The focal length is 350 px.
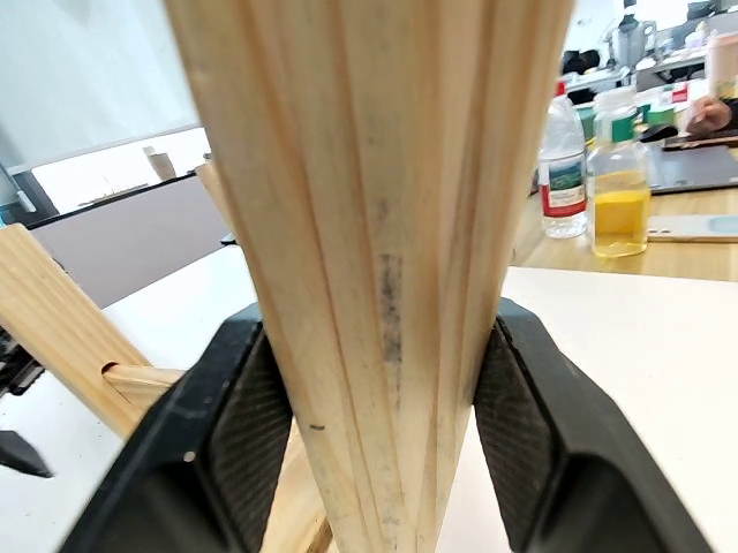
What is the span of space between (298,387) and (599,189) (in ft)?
1.651

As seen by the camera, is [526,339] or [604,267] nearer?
[526,339]

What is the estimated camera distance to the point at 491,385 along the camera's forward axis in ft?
0.237

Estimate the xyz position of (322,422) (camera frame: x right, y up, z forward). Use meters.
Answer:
(-0.012, -0.030, 0.076)

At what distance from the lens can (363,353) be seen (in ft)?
0.207

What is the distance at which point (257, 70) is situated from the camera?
4.3 centimetres

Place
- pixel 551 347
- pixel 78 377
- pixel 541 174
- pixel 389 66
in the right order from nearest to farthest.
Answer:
pixel 389 66
pixel 551 347
pixel 78 377
pixel 541 174

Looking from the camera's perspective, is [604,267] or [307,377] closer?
[307,377]

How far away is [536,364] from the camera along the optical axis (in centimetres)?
6.2

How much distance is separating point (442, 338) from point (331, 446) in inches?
1.56

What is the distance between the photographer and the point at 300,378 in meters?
0.069

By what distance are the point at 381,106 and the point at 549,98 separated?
0.025 m

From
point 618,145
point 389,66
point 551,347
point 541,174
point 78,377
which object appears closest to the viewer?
point 389,66

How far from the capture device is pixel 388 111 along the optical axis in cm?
4.4

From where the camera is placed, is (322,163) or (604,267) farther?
(604,267)

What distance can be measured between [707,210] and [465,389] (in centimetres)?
66.7

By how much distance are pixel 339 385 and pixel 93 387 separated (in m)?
0.256

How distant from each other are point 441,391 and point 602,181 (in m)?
0.485

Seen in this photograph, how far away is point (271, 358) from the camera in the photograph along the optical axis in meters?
0.072

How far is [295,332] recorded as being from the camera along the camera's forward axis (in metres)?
0.062

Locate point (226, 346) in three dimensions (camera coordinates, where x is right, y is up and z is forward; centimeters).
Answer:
(-2.9, -1.2, 6.7)

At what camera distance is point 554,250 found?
0.547m

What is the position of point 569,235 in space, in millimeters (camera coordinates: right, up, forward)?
(302, 79, 559)
